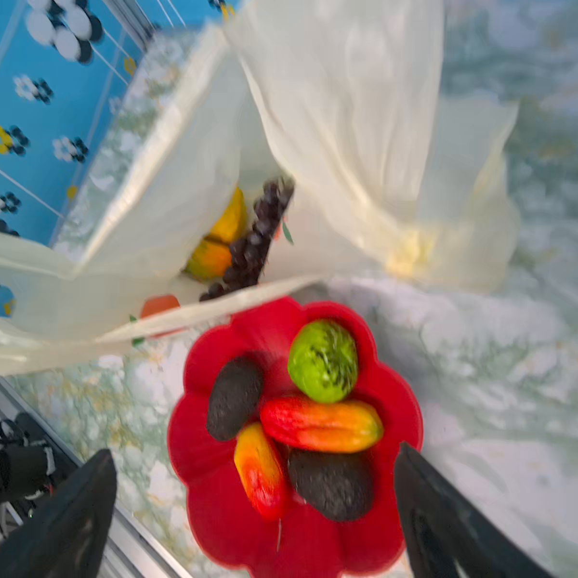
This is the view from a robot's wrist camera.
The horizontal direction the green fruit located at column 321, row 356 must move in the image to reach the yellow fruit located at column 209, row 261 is left.
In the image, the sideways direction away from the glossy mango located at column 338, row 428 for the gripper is left.
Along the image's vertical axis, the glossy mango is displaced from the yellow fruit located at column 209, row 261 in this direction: down.
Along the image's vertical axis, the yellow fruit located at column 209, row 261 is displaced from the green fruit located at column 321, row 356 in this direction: up.
